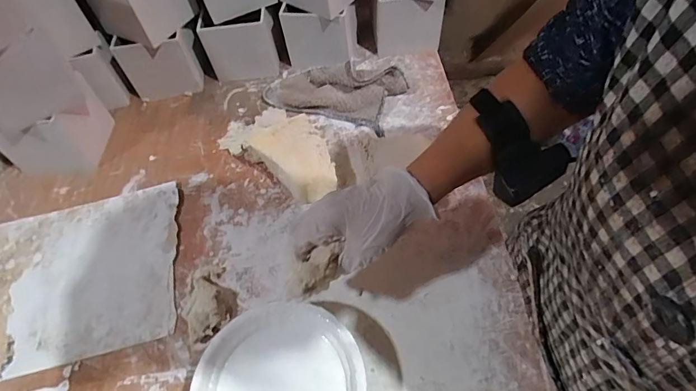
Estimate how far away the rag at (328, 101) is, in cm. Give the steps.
Edge pixels: (261, 98), (384, 132)
Actual span ≈ 20.8 cm
Span in the image = sqrt((384 - 261)^2 + (132 - 98)^2) = 128 px
Focal length ≈ 420 px
Depth = focal length * actual span / span in the image = 420 * 20.8 / 128 = 68.2 cm
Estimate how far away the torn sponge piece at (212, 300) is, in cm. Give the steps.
Edge pixels: (206, 265), (206, 342)
Actual span ≈ 9.5 cm
Span in the image = 342 - 265 = 77 px
Depth = focal length * actual span / span in the image = 420 * 9.5 / 77 = 51.8 cm
